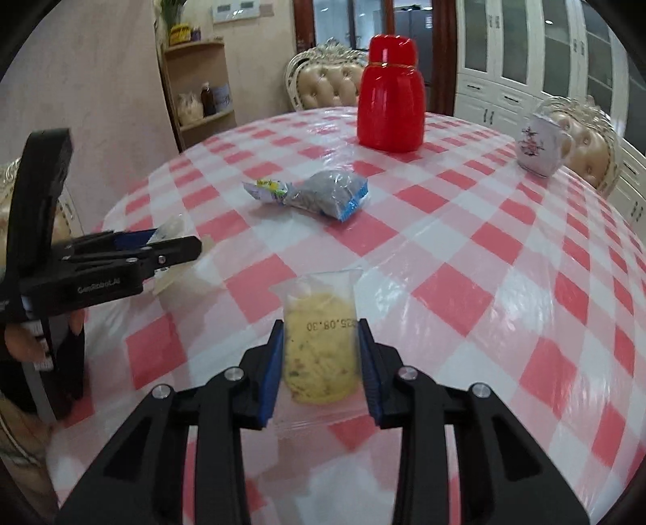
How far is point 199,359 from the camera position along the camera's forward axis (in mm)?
154

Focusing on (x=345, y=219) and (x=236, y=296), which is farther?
(x=345, y=219)

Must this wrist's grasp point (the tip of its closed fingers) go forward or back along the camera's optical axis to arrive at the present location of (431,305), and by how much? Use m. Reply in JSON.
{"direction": "forward", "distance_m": 0.048}

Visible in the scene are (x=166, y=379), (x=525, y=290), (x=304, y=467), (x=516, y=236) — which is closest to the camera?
(x=304, y=467)

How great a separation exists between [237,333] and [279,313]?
3.5 cm

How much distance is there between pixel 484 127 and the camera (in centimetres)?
66.9

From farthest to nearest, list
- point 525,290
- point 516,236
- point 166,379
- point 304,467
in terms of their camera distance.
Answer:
1. point 516,236
2. point 525,290
3. point 166,379
4. point 304,467

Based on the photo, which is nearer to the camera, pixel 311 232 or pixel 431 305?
pixel 431 305

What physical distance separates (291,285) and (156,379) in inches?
5.10

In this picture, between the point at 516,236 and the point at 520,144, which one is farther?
the point at 520,144

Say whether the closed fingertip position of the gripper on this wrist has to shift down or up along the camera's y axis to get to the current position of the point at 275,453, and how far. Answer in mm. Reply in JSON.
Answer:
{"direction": "down", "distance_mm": 70}

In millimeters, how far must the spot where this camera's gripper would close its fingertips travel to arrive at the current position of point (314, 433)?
60

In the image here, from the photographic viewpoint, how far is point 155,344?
0.530ft

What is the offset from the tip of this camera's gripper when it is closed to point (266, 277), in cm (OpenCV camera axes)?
(-4.9, -2.7, 7.9)

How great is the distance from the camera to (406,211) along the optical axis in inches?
10.61

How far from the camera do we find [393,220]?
0.257 metres

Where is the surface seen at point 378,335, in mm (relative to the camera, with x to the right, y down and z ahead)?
(38, 48, 163)

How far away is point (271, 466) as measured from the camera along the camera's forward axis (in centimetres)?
10.3

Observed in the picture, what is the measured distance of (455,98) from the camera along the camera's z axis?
5.550 ft

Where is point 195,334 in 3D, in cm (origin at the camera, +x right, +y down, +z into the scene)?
(-9.8, 5.3, 16.9)

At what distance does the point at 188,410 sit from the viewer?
6.2cm

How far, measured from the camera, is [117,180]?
25.26 inches

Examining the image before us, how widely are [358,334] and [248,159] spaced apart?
1.398 feet

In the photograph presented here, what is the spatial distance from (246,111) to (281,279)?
49.72 inches

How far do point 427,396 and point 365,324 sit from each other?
4.8 centimetres

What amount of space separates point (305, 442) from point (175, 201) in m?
0.375

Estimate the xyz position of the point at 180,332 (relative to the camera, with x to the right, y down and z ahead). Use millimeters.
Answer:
(-113, 53, 170)
